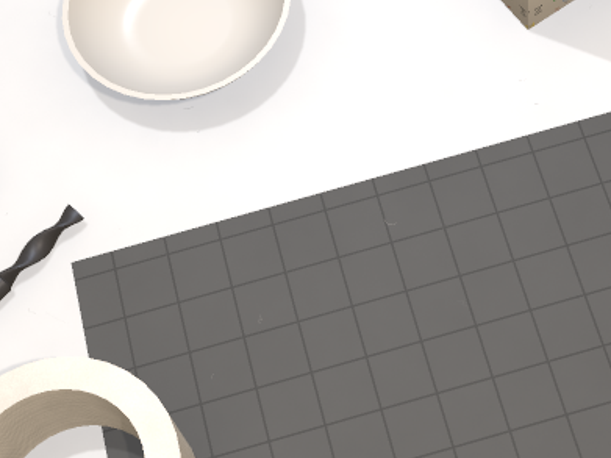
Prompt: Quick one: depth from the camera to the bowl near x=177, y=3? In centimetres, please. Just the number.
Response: 77.2

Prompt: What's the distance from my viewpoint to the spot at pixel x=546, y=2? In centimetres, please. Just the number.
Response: 73.0

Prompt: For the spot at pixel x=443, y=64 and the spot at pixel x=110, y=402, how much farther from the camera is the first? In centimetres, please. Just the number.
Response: 10.5

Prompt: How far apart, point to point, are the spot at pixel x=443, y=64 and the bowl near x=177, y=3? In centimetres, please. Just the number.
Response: 14.1

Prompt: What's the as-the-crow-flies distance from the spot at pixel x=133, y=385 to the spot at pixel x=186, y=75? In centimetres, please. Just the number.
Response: 18.3

